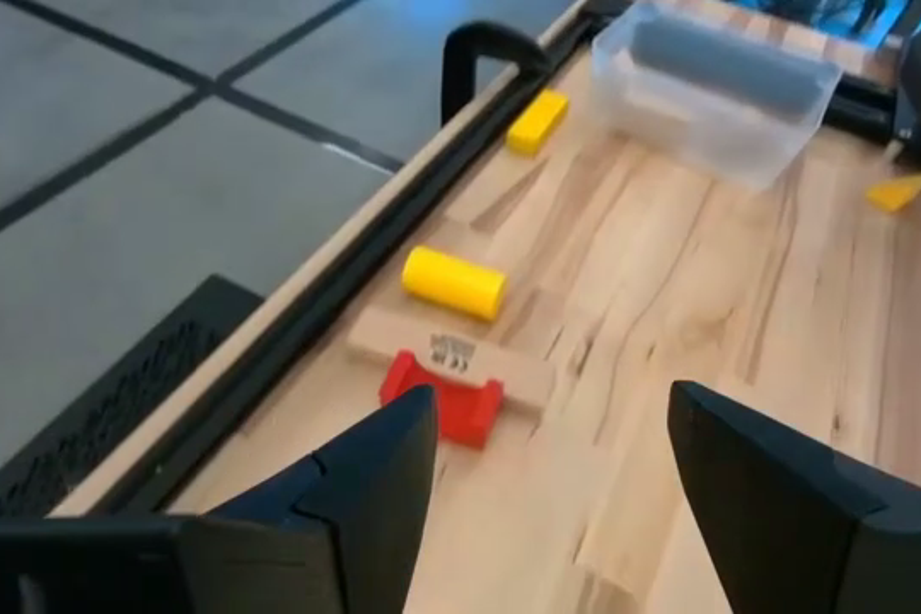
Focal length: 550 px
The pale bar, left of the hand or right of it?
Left
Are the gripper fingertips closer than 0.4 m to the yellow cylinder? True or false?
True
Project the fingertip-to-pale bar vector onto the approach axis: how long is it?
0.196 m
